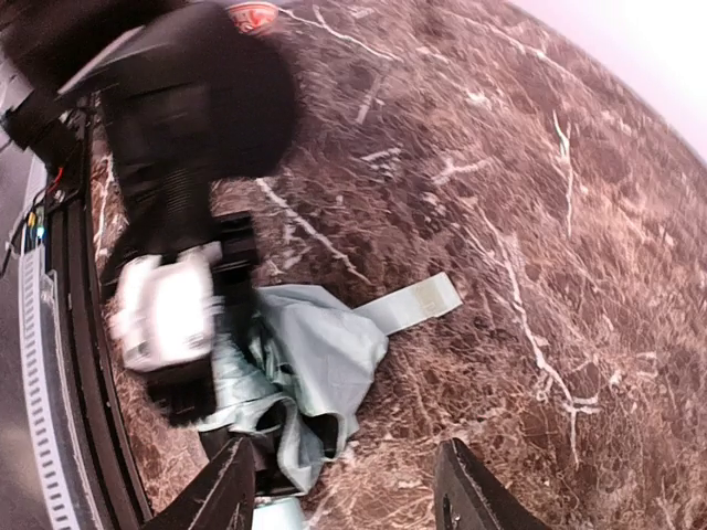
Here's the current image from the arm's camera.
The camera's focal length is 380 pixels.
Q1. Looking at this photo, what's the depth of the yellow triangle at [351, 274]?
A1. not in this picture

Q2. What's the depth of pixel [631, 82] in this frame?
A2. 15.8 inches

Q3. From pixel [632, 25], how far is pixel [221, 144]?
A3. 22.8 inches

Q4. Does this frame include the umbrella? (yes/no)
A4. yes

